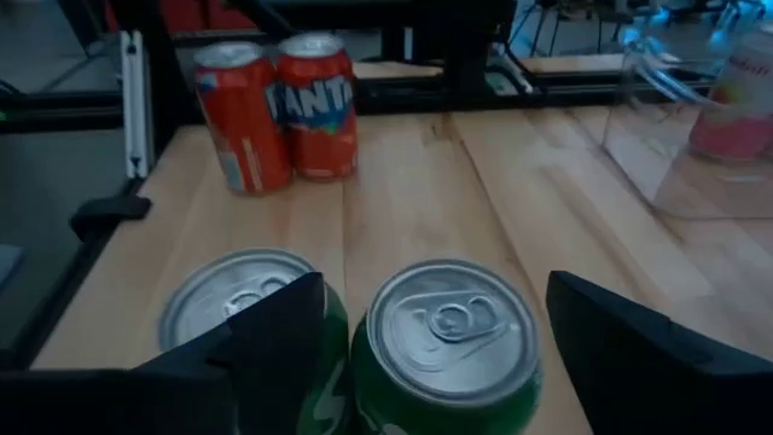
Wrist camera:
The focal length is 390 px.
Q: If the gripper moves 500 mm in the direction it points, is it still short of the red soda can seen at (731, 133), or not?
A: No.
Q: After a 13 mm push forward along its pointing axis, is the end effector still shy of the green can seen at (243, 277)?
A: Yes.
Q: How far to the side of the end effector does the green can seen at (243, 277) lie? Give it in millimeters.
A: It comes to 63 mm to the left.
